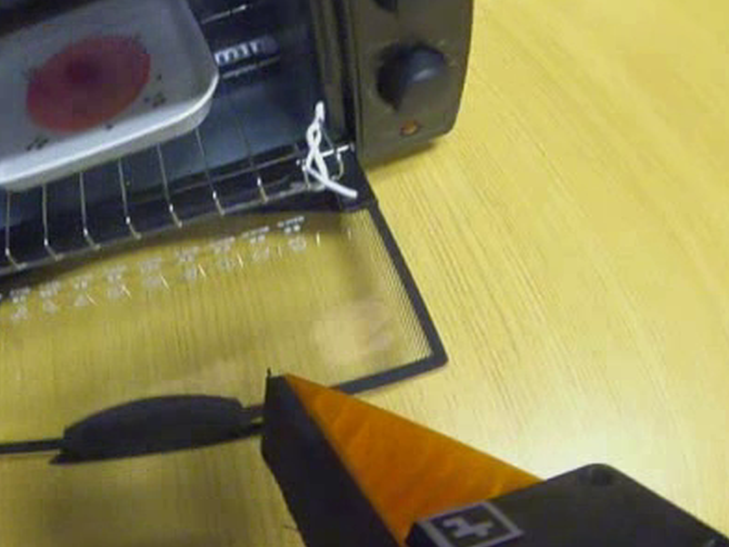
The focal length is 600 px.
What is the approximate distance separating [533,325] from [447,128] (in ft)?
0.451

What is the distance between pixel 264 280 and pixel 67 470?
0.156 m

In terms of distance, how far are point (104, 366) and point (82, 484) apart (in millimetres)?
77

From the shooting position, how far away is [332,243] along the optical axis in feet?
1.101

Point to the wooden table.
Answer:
(679, 203)

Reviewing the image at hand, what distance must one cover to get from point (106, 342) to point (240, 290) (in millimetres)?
79

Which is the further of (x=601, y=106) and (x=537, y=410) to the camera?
(x=601, y=106)

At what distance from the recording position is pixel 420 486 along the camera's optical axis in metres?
0.112

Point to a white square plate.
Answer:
(88, 88)

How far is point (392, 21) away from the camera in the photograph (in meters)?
0.243

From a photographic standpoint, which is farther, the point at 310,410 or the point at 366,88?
the point at 366,88

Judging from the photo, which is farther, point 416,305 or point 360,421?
point 416,305

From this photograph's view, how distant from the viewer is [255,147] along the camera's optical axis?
12.66 inches

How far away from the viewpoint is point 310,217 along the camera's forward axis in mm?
342

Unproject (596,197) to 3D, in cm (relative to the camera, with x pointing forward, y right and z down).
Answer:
(35.6, 15.1, -4.2)

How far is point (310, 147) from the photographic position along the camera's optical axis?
0.311 metres

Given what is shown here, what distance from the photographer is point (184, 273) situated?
0.322 metres

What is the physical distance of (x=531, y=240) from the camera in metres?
0.344

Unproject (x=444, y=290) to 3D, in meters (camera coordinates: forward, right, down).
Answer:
(0.328, 0.044, 0.012)
